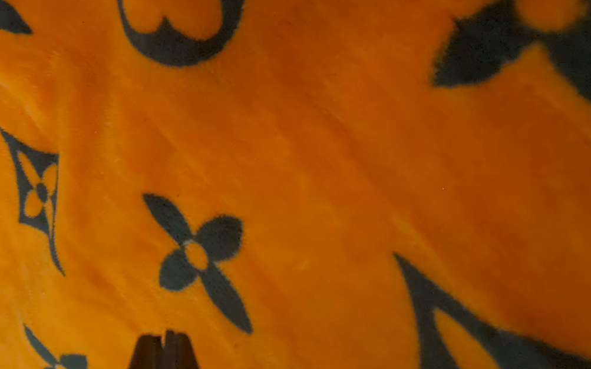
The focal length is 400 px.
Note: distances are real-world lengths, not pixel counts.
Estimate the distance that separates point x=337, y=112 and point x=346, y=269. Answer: 5.1 centimetres
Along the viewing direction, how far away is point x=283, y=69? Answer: 12.7 centimetres
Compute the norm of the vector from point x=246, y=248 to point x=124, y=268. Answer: 6.1 centimetres
